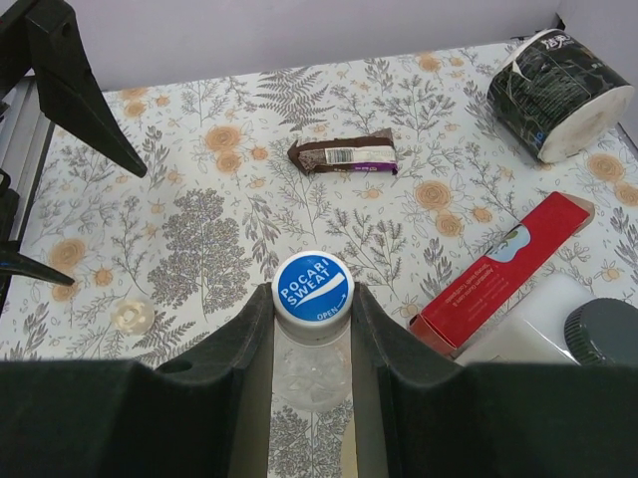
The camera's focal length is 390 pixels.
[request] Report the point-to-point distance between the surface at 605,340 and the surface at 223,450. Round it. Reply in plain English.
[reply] It comes to 19 cm.
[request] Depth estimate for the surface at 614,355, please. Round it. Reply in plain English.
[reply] About 17 cm from the camera.
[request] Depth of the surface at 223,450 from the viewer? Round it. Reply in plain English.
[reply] Somewhere near 6 cm.
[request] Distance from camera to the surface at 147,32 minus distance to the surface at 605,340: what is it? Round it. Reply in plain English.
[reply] 35 cm farther.
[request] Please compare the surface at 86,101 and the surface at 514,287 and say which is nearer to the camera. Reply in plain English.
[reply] Pretty sure it's the surface at 86,101.
